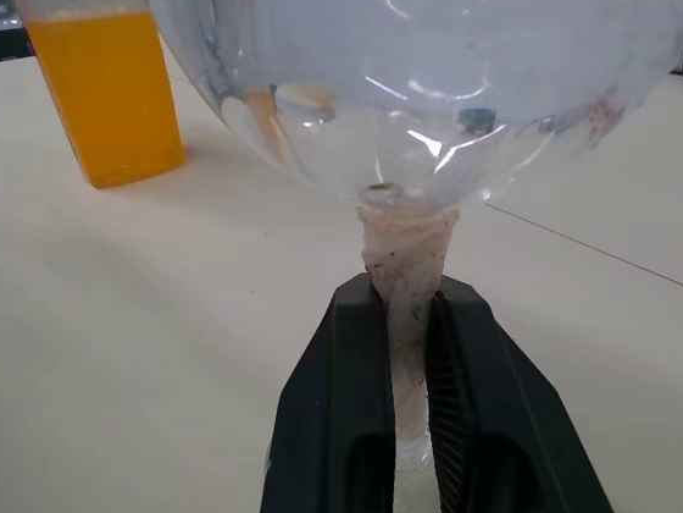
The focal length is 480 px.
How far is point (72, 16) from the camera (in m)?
0.226
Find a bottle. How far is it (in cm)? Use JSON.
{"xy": [84, 15], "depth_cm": 22.8}
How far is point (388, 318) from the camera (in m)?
0.081
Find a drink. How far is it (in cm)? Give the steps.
Location: (112, 147)
Endpoints: (87, 16), (141, 178)
Span in pixels = √((141 − 87)² + (178 − 16)²) = 171 px
Physical span ≈ 8.4 cm
Distance = focal length × physical span ÷ span in pixels = 480 × 8.4 ÷ 171 = 23.6 cm
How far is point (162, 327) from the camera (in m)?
0.165
